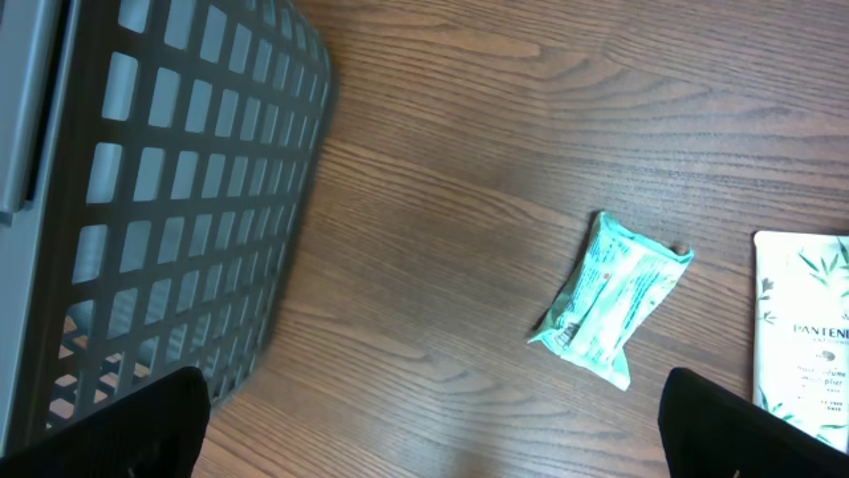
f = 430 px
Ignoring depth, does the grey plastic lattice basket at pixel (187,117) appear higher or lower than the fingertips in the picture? Higher
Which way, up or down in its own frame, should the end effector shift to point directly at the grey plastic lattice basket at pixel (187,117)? Up
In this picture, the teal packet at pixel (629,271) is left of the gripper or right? Right
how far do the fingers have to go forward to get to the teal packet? 22 cm
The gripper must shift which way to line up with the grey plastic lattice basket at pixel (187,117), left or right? Left
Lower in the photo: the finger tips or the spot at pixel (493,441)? The spot at pixel (493,441)
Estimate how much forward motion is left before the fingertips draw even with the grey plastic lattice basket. 15 cm
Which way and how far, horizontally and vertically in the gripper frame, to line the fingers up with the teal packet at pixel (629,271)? 16 cm right, then 10 cm down
